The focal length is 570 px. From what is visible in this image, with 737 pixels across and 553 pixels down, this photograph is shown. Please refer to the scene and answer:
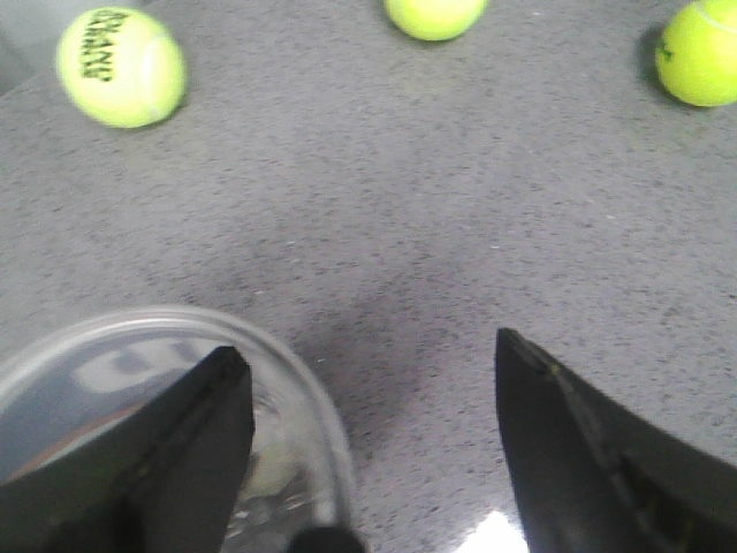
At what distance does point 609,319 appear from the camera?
12.71 inches

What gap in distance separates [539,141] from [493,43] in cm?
7.8

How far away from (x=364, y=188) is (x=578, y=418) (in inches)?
10.71

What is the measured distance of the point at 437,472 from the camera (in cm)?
29.1

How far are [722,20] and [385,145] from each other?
208 millimetres

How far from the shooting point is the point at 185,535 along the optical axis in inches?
3.17

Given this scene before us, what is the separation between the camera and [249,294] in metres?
0.319

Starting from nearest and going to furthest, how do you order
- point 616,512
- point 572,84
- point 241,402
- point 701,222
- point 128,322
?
point 616,512 → point 241,402 → point 128,322 → point 701,222 → point 572,84

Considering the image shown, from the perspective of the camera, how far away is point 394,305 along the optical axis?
0.320 metres

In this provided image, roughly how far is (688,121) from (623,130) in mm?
44

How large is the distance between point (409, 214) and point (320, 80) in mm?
109

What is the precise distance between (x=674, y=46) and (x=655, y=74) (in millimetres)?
32

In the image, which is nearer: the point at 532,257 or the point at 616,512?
the point at 616,512

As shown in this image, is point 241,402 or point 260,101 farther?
point 260,101

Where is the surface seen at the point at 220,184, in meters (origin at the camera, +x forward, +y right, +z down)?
(0.340, -0.089, -0.041)

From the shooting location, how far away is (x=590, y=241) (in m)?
0.339

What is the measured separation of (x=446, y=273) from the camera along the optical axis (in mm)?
328

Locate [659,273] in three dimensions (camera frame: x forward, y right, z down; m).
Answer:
(0.334, 0.169, 0.012)

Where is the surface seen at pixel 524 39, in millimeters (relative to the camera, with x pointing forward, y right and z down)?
(386, 105, -144)

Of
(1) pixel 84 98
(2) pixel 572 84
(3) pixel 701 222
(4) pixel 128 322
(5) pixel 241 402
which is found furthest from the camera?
(2) pixel 572 84

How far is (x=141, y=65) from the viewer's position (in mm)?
302

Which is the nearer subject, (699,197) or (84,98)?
(84,98)

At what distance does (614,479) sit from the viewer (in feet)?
0.224
